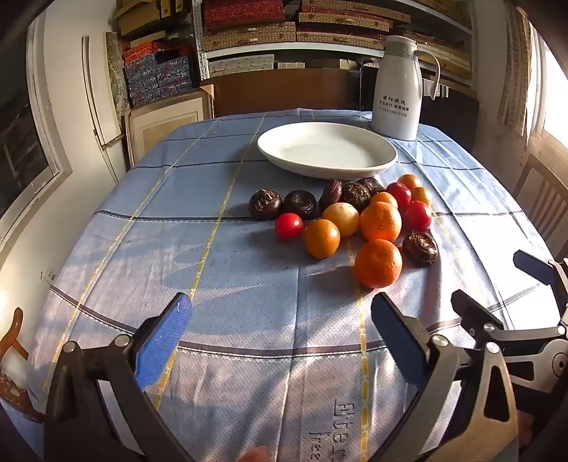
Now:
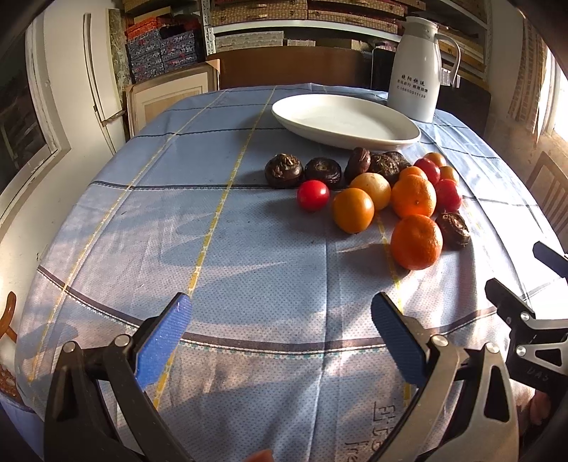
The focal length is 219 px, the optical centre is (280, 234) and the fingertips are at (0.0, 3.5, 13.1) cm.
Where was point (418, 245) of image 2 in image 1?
[376, 268]
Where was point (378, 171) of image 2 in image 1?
[349, 200]
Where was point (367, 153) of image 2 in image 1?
[338, 184]
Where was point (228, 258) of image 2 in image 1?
[218, 282]
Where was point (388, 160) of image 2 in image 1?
[359, 188]
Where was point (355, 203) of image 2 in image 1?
[322, 232]
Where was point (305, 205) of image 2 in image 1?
[281, 236]
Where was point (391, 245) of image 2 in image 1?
[355, 267]
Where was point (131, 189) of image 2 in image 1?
[134, 220]
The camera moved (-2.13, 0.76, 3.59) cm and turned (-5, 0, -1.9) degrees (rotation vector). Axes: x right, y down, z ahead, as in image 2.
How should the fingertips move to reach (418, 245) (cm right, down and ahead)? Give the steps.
Same point in image 1: (376, 268)
Lens distortion: too large to triangulate
Depth by eye ≈ 13.8 cm
Right of the camera ≈ 10.2 cm
Down from the camera ≈ 0.9 cm
Offset = (right, down, depth) - fingertips = (10.2, 0.9, 13.8) - (0.0, 3.5, 13.1) = (10.2, -2.6, 0.7) cm
Is that point where the fingertips would close? no
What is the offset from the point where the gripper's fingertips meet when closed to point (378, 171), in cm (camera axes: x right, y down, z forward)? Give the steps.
Same point in image 1: (349, 200)
Lens distortion: too large to triangulate
Depth by eye ≈ 21.8 cm
Right of the camera ≈ 10.8 cm
Down from the camera ≈ -6.9 cm
Offset = (right, down, depth) - fingertips = (10.8, -6.9, 21.8) - (0.0, 3.5, 13.1) = (10.8, -10.4, 8.7) cm
Is that point where the fingertips would close? no
